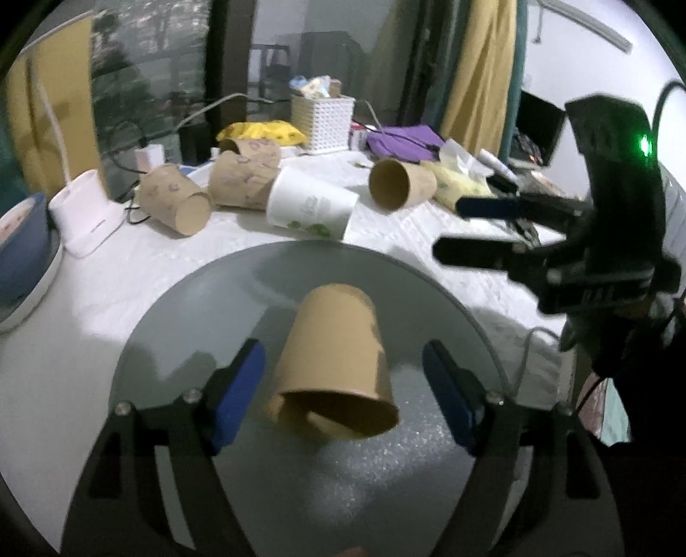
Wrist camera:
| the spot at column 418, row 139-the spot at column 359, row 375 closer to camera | the spot at column 359, row 375 |
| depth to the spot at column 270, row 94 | 50.8 cm |
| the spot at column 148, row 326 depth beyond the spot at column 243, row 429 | 3.6 cm |
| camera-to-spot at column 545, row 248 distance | 9.7 cm |
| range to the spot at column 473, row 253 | 12.5 cm |
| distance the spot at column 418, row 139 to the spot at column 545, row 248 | 54.1 cm |
